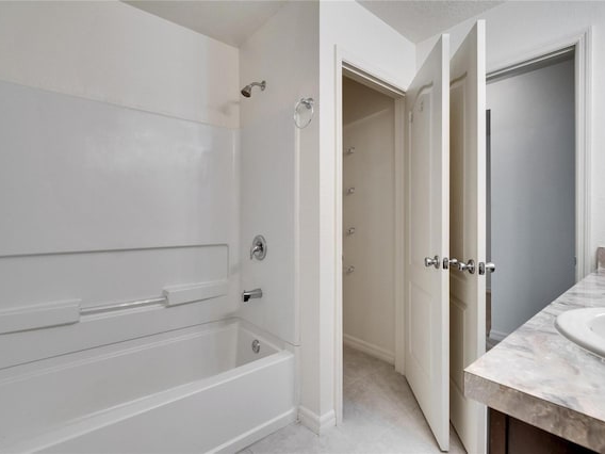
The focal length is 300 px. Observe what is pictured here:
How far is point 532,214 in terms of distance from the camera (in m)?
2.43

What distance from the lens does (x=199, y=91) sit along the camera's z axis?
6.68 ft

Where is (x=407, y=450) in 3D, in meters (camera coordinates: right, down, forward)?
(0.50, 1.05, 1.40)

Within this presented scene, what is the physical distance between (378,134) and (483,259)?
1.41 m

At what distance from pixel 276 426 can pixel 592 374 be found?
4.90ft

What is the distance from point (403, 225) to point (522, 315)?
1385 mm

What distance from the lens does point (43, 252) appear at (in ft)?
5.03

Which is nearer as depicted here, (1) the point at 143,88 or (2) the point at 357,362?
(1) the point at 143,88

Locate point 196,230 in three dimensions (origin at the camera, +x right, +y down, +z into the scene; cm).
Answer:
(-70, 2, 201)

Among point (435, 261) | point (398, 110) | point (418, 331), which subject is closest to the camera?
point (435, 261)

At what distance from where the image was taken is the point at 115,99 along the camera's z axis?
175cm

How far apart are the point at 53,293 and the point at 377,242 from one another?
2.07 meters

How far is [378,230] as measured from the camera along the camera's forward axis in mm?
2411

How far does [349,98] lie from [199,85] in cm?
124

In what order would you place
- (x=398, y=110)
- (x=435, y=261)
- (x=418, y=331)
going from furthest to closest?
(x=398, y=110), (x=418, y=331), (x=435, y=261)

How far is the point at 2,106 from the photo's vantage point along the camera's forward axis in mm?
1446

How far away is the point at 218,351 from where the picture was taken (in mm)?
2042

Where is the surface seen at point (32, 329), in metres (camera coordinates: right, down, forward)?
(-1.30, 0.50, 1.50)

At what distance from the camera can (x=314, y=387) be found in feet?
5.16

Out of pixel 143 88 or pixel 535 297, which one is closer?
pixel 143 88

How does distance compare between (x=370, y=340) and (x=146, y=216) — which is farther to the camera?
(x=370, y=340)

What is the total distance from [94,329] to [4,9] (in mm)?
1619

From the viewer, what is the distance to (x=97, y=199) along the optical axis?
1669 millimetres
